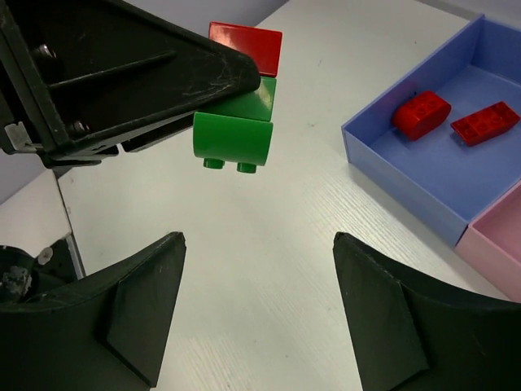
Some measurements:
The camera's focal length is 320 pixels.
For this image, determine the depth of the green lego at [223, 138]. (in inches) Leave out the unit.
5.3
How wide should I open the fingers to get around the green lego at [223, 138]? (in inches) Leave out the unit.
0.8
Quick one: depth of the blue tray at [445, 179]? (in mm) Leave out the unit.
375
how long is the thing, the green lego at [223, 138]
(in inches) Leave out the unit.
1.3
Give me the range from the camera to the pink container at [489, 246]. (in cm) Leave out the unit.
27.3
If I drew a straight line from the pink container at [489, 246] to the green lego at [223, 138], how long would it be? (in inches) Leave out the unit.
10.4
